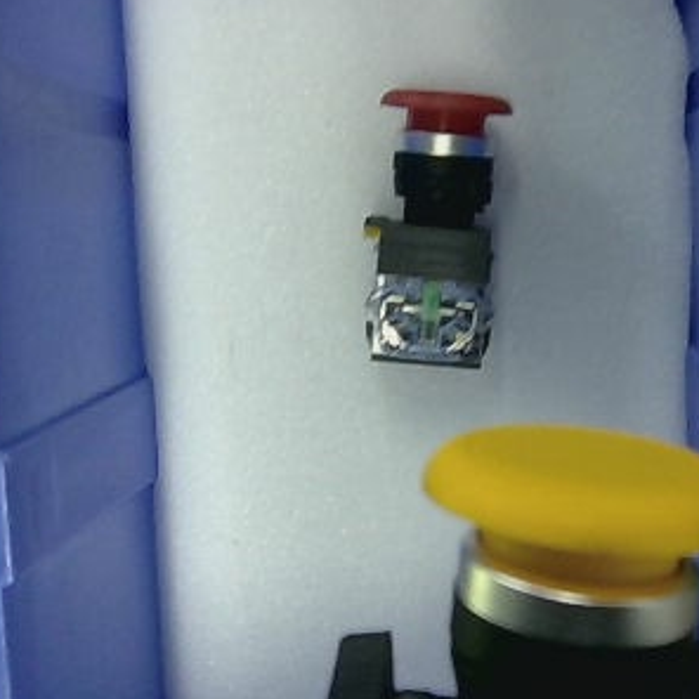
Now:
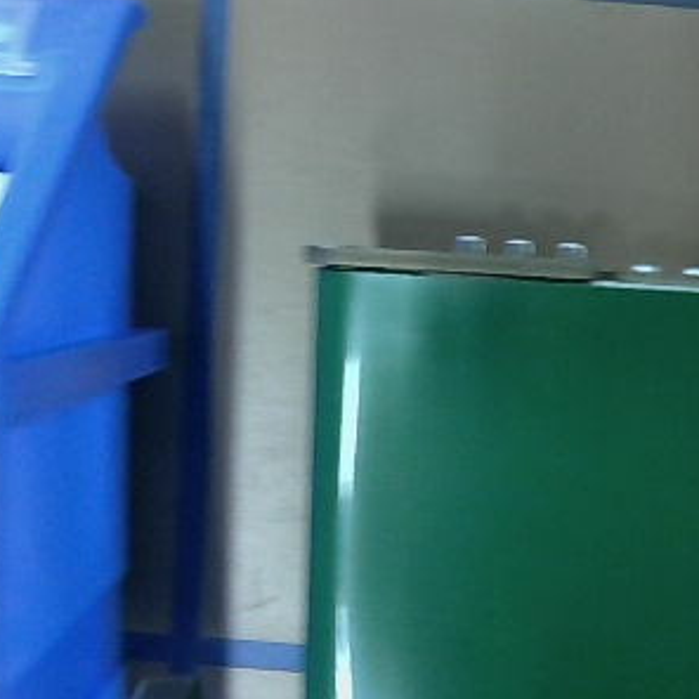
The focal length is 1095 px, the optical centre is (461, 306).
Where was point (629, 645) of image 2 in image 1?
out of view
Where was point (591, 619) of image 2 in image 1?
out of view
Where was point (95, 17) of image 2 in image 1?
out of view
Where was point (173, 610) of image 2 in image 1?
out of view
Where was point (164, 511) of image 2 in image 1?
out of view
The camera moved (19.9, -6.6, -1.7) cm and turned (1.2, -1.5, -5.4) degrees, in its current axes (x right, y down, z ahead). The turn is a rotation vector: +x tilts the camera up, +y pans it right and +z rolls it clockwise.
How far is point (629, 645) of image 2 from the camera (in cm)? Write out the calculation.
Match in image 1: out of view, so can't triangulate
Depth by eye ≈ 31.4 cm
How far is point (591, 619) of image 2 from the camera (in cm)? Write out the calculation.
Match in image 1: out of view, so can't triangulate
Depth by eye ≈ 31.4 cm
